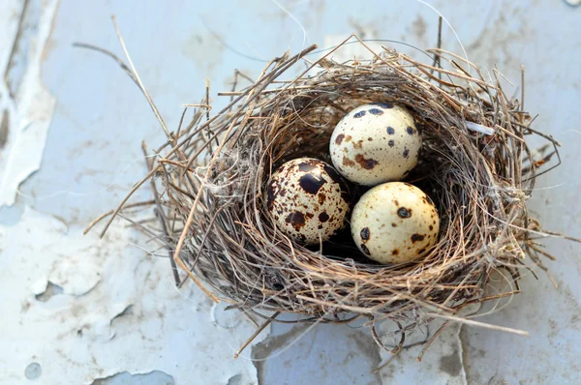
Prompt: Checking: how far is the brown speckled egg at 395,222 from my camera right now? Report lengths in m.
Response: 0.249 m

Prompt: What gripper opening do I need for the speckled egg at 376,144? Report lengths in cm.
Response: 2.5 cm

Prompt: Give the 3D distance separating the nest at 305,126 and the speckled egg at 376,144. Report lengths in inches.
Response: 1.3 in

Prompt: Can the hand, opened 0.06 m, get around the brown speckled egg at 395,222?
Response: Yes

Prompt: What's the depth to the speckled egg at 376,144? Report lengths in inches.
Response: 10.1 in

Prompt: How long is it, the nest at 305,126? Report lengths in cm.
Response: 14.0 cm

